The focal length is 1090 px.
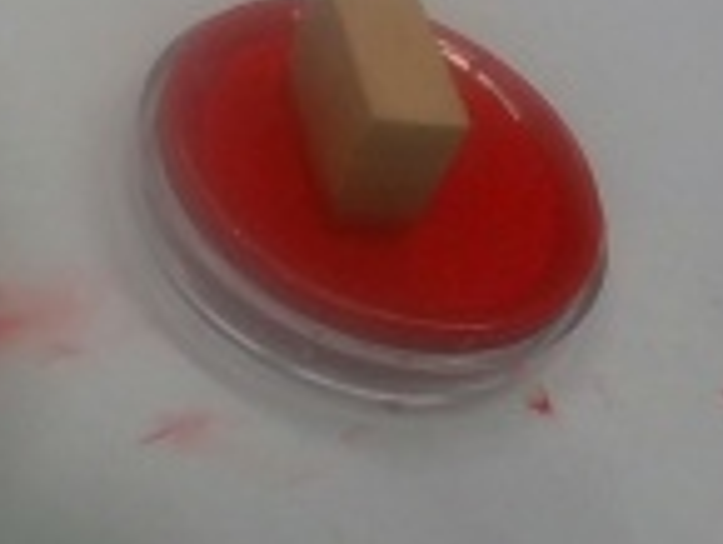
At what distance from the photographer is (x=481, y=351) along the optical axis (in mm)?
160

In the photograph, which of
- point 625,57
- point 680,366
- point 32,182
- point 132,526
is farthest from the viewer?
point 625,57

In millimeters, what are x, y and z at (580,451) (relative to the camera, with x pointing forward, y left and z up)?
(173, -33, -27)

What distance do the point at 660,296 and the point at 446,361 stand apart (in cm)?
6.1

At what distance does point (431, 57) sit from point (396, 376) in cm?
4.7

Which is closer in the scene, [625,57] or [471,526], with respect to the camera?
[471,526]

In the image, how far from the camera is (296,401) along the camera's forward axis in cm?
15.9

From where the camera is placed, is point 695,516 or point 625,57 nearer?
point 695,516

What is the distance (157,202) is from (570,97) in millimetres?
107

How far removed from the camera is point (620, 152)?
0.742 ft

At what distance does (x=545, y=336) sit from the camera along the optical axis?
0.548ft

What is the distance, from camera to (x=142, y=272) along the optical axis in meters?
0.163

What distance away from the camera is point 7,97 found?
0.573 feet

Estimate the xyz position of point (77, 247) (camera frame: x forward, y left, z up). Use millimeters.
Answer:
(162, 43, 4)

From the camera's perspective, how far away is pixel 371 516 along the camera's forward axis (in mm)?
152

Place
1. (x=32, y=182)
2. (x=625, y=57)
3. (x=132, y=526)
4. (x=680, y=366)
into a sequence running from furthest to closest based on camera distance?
(x=625, y=57) > (x=680, y=366) > (x=32, y=182) > (x=132, y=526)

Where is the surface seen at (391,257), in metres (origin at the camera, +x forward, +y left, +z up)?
(0.162, -0.004, 0.002)

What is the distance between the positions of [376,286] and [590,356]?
4.8cm

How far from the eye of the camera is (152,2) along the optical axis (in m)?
0.203

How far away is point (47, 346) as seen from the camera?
14.9 cm

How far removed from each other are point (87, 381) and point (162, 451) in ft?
0.046

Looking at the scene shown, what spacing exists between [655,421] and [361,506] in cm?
5.6

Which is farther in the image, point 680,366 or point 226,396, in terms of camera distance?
point 680,366
